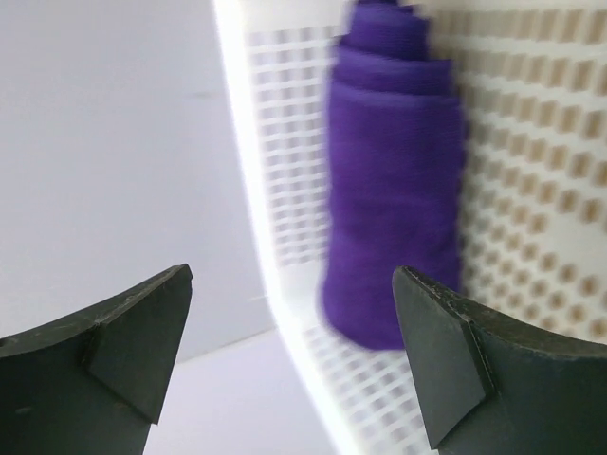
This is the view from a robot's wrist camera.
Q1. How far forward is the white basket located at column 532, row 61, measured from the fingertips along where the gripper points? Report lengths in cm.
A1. It's 6.5 centimetres.

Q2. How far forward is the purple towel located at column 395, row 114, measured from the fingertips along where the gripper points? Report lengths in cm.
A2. It's 7.5 centimetres.

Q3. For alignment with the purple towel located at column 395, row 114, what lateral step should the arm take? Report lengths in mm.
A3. I'd say 49 millimetres to the right.

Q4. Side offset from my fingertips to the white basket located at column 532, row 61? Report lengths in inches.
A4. Probably 3.8 inches to the right.

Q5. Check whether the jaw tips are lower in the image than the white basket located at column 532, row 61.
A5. Yes.

